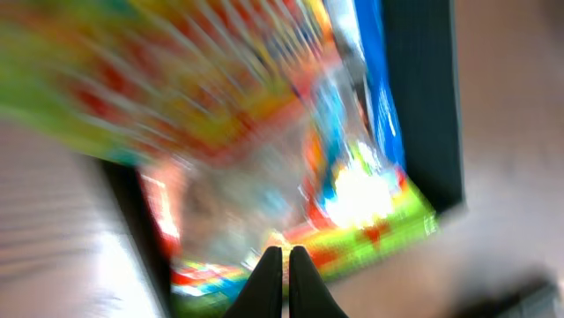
Prompt: Could you estimate how far the point at [54, 276] is from the camera in cm? No need to be exact.
Response: 17 cm

Prompt: Could you estimate how far the point at [489, 154] is from the camera in cm? No need to be exact.
Response: 33 cm

Prompt: Could you estimate how far the point at [300, 296] is from the camera in cm? No need to be exact.
Response: 6 cm

Prompt: Could you estimate how far the point at [505, 75] is from the camera in cm? No need to be exact.
Response: 31 cm

